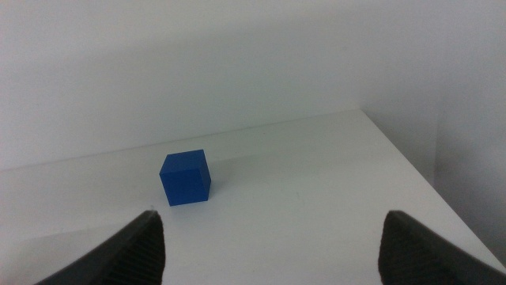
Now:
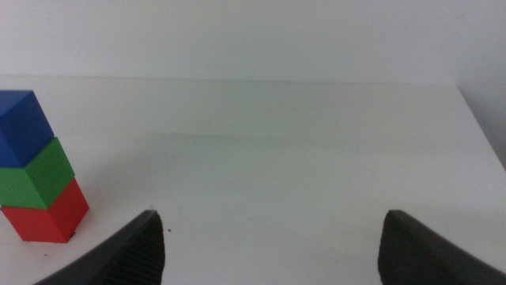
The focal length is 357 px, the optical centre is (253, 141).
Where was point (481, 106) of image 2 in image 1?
[385, 120]
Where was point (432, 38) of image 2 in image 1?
[326, 69]
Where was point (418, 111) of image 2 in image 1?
[330, 133]
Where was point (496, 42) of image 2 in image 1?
[380, 62]
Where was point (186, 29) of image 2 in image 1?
[98, 100]
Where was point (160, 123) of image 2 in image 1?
[79, 195]
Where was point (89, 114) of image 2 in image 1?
[0, 202]
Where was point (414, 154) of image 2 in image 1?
[332, 170]
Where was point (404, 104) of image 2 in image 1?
[317, 130]
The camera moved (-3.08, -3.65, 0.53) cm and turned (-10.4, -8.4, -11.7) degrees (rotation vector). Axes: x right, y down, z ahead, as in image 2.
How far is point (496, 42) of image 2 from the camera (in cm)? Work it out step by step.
Same point in image 1: (380, 62)
Lens distortion: small
Corrected for the turn = (380, 62) rotated by (10.4, 8.4, 11.7) degrees = (474, 20)
Shift in x = 474 - 496 = -22 px
Pixels from centre = 474 - 253 = 221 px
Depth = (focal length × move right - pixels from centre × move ahead) / shift = (357 × (-3.08) - 221 × 0.53) / (-22) = (-1099.56 - 117.13) / (-22) = -1216.69 / (-22) = 55.3 cm
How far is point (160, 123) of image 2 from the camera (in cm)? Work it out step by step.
Same point in image 1: (79, 195)
Lens distortion: small
Corrected for the turn = (79, 195) rotated by (10.4, 8.4, 11.7) degrees = (140, 100)
Shift in y = 100 - 123 = -23 px
Pixels from centre = 100 - 141 = -41 px
Depth = (focal length × move down - pixels from centre × move ahead) / shift = (357 × (-3.65) - (-41) × 0.53) / (-23) = (-1303.05 - (-21.73)) / (-23) = -1281.32 / (-23) = 55.7 cm
